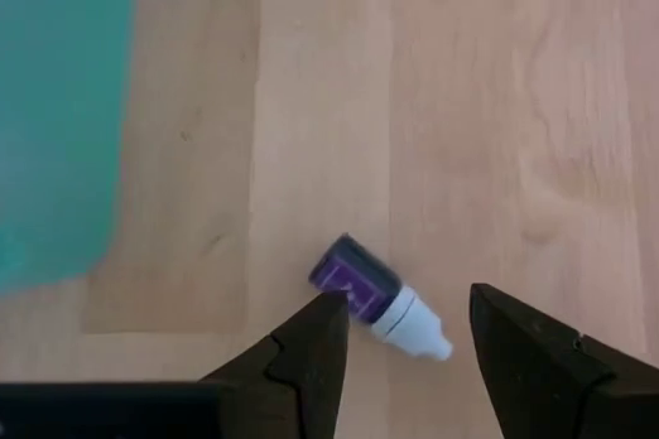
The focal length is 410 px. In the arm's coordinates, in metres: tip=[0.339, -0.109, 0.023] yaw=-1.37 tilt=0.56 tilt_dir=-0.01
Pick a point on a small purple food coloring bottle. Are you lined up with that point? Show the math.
Small purple food coloring bottle: pixel (371, 293)
Going straight down, the gripper lands at: (399, 298)
Offset right in the picture ≈ -0.008 m
Offset up in the picture ≈ 0.001 m
Picture right, in the arm's axes = (cos(yaw), sin(yaw)) = (cos(-1.37), sin(-1.37)) = (0.199, -0.980)
Picture up, in the arm's axes = (-sin(yaw), cos(yaw)) = (0.980, 0.199)
Move = offset right · picture right + offset up · picture up = -0.008 · (0.199, -0.980) + 0.001 · (0.980, 0.199) = (-0.001, 0.008) m
Goal = tip + move = (0.339, -0.109) + (-0.001, 0.008) = (0.338, -0.101) m
Distance to move = √((-0.001)² + 0.008²) = 0.008 m
Lined up (within 0.02 m)? 0.008 < 0.02, so yes
